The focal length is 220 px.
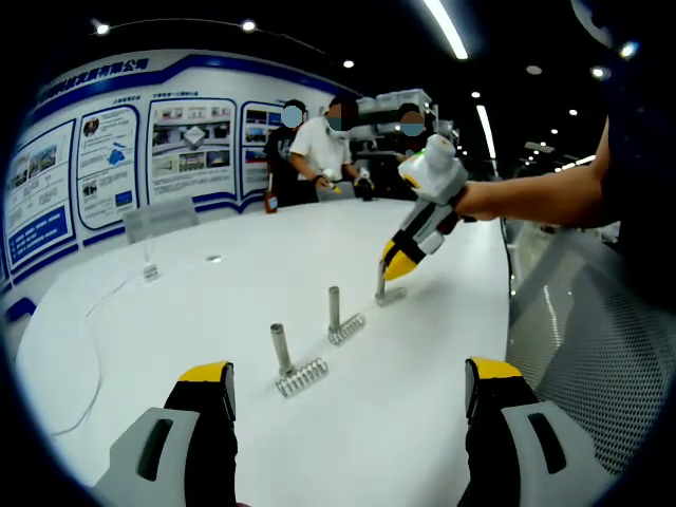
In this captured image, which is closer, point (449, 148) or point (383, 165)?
point (449, 148)

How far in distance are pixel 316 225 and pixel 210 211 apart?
1.747 m

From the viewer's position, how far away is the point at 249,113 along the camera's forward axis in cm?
189.6

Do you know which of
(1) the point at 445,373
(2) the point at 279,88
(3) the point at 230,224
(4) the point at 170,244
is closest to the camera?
(1) the point at 445,373

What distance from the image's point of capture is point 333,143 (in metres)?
1.427

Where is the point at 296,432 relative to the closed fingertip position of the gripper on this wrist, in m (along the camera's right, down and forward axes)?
(-0.042, 0.078, 0.020)

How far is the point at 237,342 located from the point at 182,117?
229.2cm

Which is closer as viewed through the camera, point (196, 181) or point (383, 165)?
point (196, 181)

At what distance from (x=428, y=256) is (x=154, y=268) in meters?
0.628

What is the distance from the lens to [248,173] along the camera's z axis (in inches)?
85.33

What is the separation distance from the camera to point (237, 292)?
34.1 centimetres

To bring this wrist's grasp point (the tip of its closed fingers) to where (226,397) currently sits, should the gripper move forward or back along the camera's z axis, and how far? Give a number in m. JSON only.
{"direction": "back", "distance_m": 0.044}

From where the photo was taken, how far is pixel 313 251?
534 millimetres

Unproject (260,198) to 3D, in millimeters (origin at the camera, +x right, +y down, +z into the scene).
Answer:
(-973, -708, 2377)

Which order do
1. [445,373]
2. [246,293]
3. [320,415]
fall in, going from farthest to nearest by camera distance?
1. [246,293]
2. [445,373]
3. [320,415]

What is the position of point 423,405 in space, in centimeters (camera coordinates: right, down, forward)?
(6.9, 12.8, 15.9)

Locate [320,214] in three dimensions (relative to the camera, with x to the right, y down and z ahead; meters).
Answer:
(-0.113, -0.206, 1.014)

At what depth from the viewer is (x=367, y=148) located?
240.1 cm

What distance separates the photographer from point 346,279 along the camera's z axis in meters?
0.397

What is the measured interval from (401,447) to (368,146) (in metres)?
2.730

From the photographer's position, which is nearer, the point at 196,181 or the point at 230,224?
the point at 230,224

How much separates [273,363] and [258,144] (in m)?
2.543

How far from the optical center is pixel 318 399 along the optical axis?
0.169 meters

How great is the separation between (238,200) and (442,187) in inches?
93.49

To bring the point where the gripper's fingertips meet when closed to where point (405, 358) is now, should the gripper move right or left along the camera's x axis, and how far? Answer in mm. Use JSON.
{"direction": "right", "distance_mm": 61}

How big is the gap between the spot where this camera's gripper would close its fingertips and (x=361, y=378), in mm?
97

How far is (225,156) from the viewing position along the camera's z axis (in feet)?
6.189
